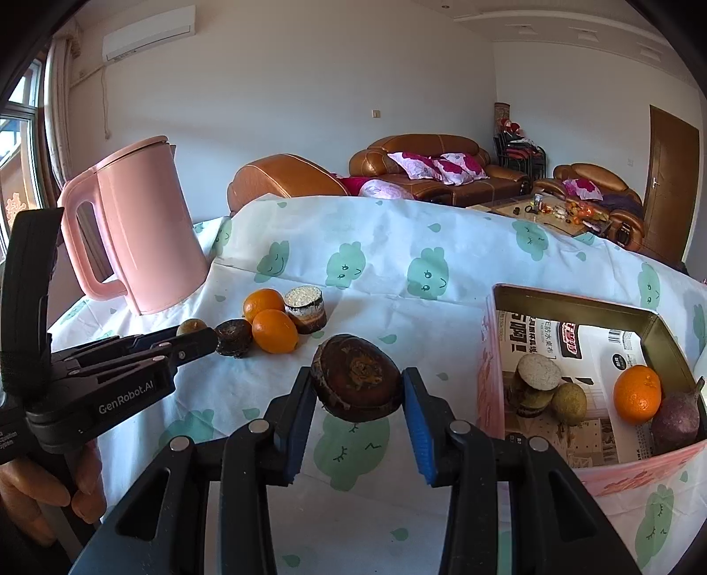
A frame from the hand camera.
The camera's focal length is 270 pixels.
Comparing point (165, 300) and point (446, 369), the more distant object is point (165, 300).
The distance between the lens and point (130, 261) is 9.6 inches.
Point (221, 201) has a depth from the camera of 76.3 inches.
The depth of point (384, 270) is 11.5 inches.
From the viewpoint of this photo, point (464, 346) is 8.1 inches away.
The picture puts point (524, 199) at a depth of 66.1 inches.
